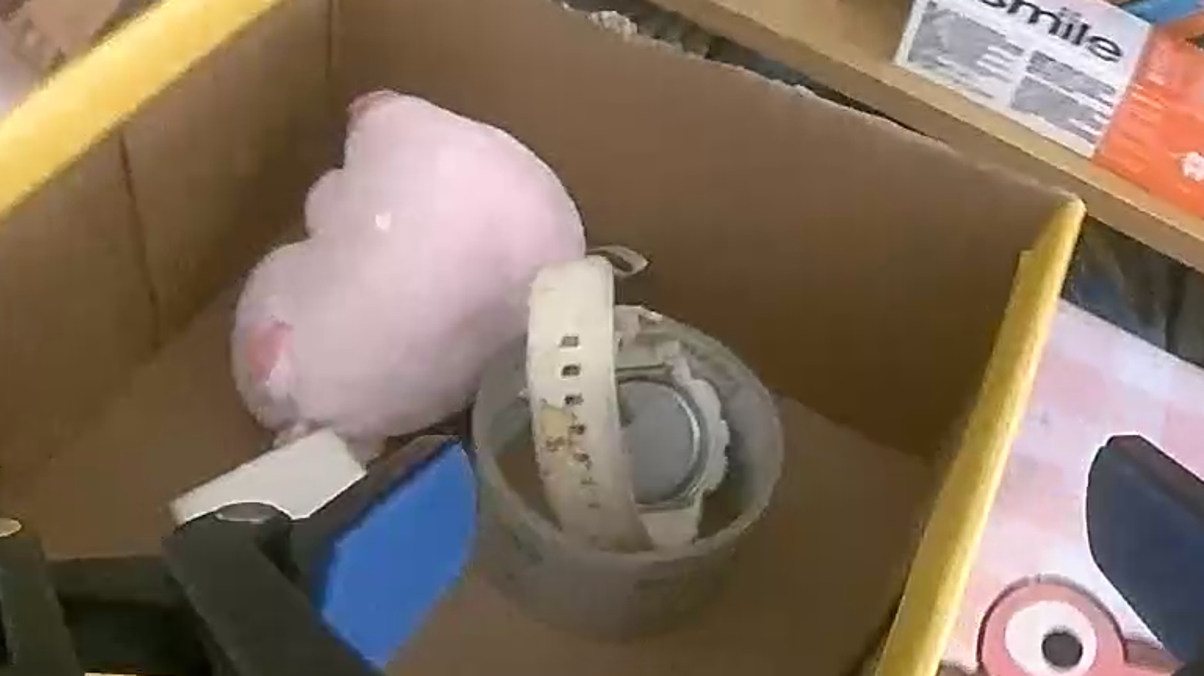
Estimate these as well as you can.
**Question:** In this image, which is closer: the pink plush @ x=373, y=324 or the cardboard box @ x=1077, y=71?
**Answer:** The pink plush.

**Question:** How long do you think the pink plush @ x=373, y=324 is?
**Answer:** 95 mm.

